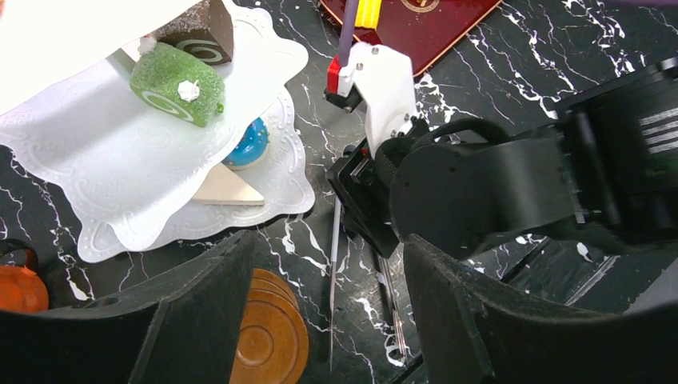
If the photo were a map with north at the top, would the brown cake be south of the orange cup?
(A) no
(B) yes
A
To pass between the green roll and the orange cup without going around either, which side of the orange cup should the fingers skim past, right or left?
(A) left
(B) right
B
